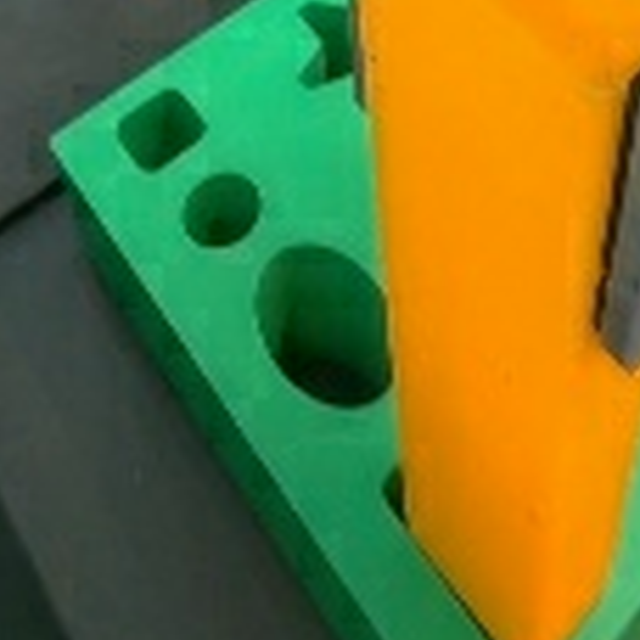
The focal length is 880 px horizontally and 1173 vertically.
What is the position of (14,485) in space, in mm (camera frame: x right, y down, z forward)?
(-107, 44, 330)

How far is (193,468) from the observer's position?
32.4 centimetres

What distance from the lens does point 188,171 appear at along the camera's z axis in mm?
324

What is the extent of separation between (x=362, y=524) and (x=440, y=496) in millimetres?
45

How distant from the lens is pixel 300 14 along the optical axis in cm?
36.3

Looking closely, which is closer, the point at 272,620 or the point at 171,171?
the point at 272,620

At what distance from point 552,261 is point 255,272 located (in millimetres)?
178

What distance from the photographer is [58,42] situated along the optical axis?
1.289ft

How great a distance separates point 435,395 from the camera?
18.7cm

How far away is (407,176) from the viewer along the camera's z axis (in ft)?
0.508

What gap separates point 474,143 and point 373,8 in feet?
0.076

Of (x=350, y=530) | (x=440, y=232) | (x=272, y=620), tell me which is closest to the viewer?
(x=440, y=232)

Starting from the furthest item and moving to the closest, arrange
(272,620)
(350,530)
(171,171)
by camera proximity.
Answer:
1. (171,171)
2. (272,620)
3. (350,530)

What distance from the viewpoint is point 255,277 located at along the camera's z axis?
0.979ft

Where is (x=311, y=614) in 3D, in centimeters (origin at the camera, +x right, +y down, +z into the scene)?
(-0.2, 7.3, 29.1)

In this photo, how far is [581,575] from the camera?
0.667 ft

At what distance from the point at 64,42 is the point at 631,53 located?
0.327 meters

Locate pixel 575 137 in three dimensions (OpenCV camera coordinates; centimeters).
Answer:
(3.4, -1.8, 11.3)

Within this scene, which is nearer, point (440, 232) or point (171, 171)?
point (440, 232)

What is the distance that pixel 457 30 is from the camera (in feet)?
0.408

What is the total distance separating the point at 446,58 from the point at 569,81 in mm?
25

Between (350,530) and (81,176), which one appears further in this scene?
(81,176)

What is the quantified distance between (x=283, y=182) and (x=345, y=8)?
7.7 cm
